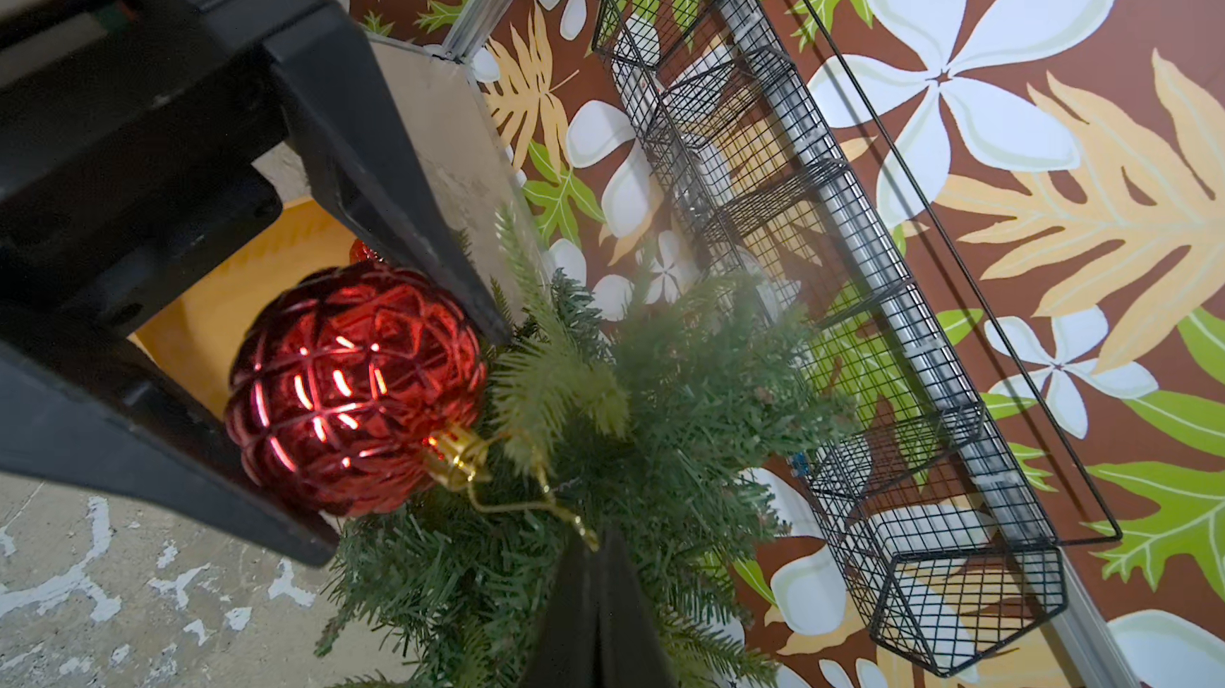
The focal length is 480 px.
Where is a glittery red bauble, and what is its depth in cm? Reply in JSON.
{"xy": [358, 366], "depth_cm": 9.5}
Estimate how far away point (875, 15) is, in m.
0.445
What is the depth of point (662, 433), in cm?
21.3
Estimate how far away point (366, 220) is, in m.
0.135
